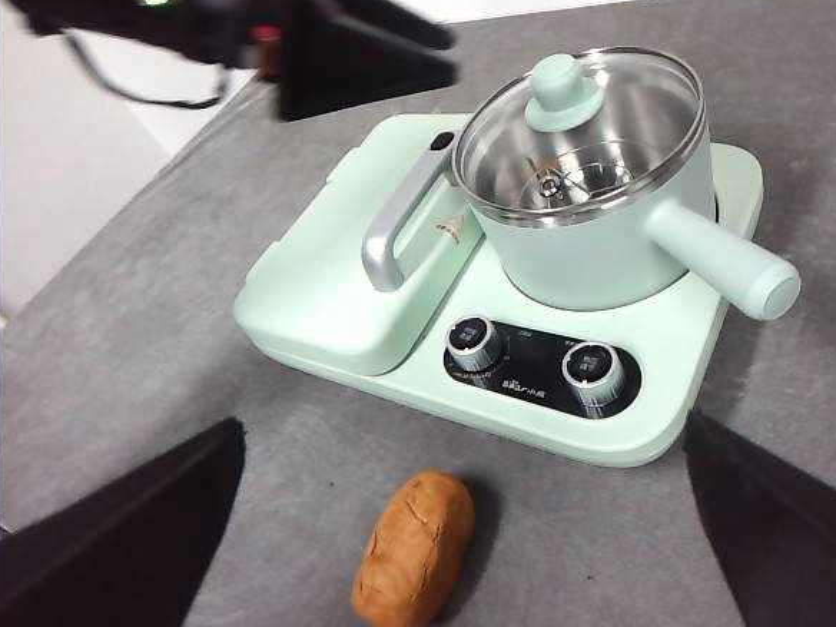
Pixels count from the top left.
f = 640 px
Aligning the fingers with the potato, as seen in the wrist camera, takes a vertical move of 8.4 inches down.
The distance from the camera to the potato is 14.2 inches.
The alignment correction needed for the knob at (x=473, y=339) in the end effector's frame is 0.2 inches right and 4.4 inches down.
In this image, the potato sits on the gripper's left.
